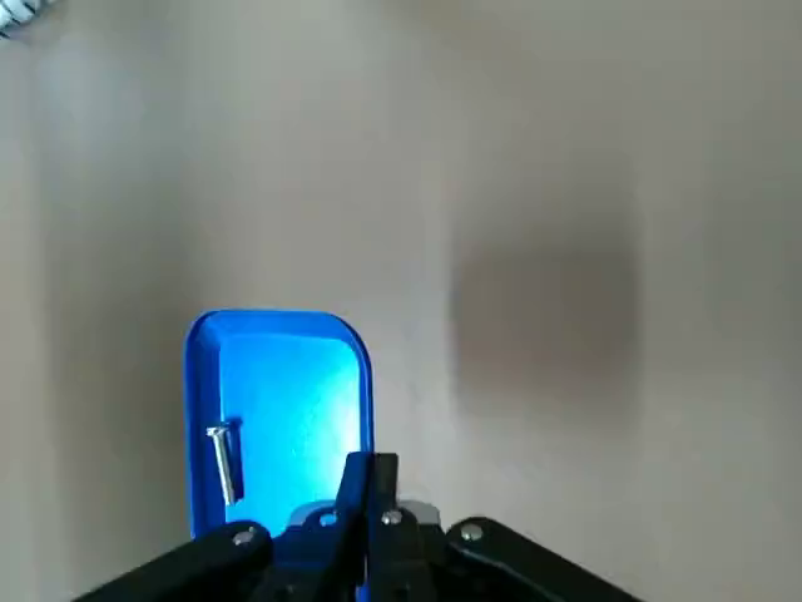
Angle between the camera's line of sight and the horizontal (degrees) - 58°
